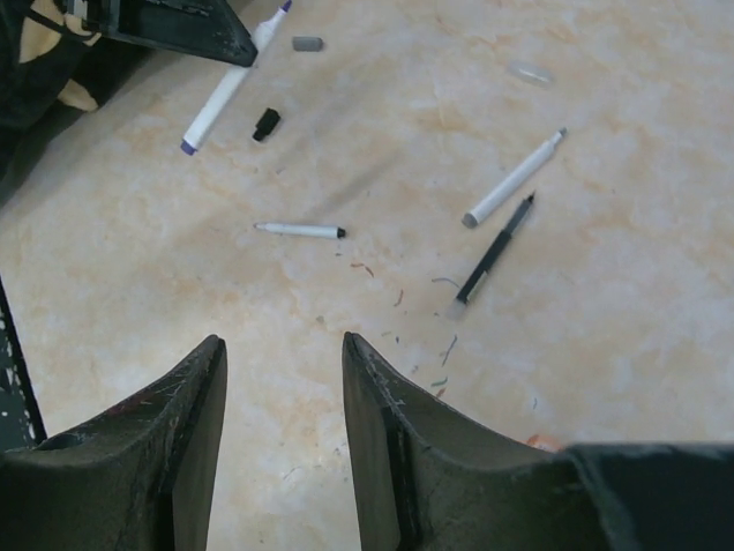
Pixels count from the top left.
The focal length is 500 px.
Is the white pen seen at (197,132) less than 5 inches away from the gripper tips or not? no
